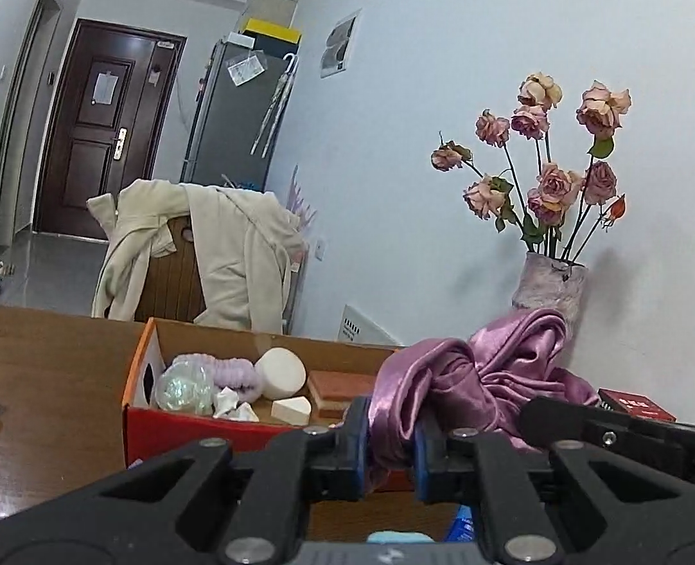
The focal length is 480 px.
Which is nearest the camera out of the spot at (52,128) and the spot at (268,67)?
The spot at (268,67)
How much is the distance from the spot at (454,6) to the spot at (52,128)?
Approximately 4.07 meters
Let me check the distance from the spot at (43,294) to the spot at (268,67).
Approximately 2.06 meters
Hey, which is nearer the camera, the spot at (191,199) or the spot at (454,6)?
The spot at (191,199)
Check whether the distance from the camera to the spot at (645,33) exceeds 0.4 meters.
Yep
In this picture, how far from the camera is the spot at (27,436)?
Approximately 0.35 meters
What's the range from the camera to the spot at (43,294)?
Approximately 2.62 meters
